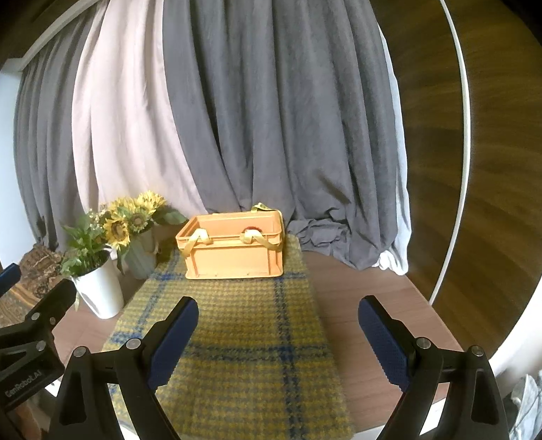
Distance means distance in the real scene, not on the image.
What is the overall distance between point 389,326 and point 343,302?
1.540 feet

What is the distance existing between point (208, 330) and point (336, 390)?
0.294 m

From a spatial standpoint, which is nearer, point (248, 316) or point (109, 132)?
point (248, 316)

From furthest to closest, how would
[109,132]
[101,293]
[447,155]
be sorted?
1. [109,132]
2. [101,293]
3. [447,155]

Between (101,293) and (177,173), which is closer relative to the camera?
(101,293)

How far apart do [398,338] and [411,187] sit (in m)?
0.598

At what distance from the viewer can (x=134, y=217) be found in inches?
20.41

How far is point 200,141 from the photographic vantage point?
2.011ft

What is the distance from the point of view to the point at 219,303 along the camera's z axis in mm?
506

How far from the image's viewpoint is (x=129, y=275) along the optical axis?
24.88 inches

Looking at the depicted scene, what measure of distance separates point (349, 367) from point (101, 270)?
595mm

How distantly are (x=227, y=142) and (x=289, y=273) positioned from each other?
43.8 centimetres

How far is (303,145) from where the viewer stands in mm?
626

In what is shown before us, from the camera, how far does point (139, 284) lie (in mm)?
583

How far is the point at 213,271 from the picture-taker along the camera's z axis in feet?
1.984

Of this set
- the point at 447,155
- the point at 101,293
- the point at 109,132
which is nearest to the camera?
the point at 447,155

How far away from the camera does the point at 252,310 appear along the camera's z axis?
1.576 feet

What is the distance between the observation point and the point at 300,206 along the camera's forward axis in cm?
79.9

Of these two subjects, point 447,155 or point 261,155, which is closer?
point 447,155

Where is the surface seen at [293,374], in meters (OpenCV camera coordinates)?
(0.037, 0.272, 0.311)

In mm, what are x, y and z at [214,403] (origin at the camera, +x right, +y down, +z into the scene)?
(-98, 300, 254)

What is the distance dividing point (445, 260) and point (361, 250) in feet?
0.878

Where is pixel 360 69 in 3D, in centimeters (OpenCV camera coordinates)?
(23.4, -41.4, 44.6)
